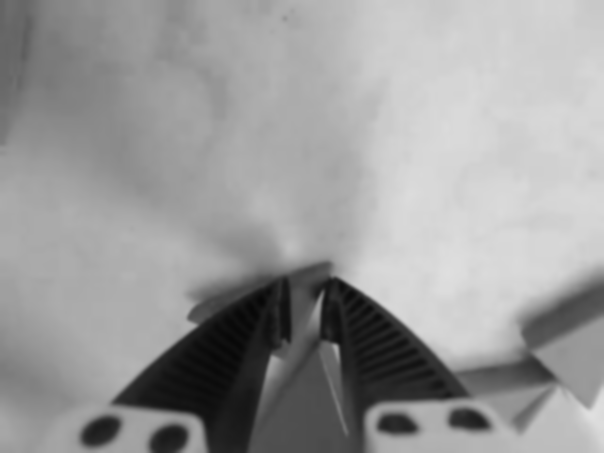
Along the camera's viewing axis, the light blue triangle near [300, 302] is 4.8 inches out.
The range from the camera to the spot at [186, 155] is 4.1 inches.
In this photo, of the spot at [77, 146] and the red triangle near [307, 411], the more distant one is the red triangle near [307, 411].
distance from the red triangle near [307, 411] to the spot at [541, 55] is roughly 4.7 inches
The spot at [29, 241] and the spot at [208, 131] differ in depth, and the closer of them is the spot at [208, 131].
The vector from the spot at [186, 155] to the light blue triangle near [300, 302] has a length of 2.0 inches.
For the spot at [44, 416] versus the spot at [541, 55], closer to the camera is the spot at [541, 55].
